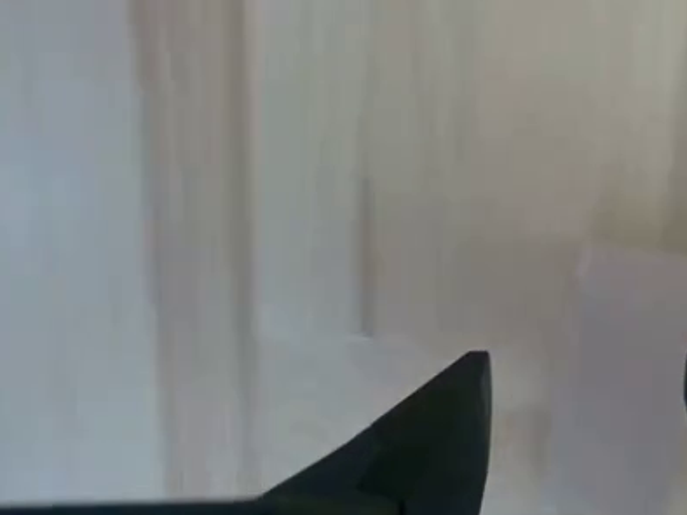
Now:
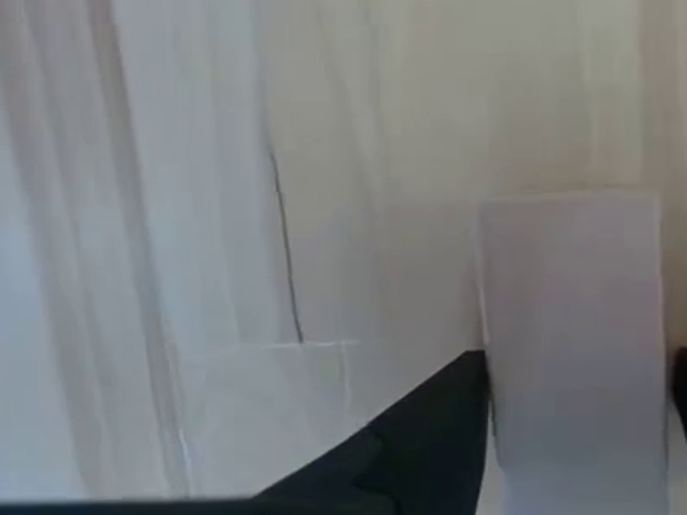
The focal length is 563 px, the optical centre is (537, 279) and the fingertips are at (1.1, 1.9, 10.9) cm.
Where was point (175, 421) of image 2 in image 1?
[251, 405]
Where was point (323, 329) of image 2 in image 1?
[392, 329]
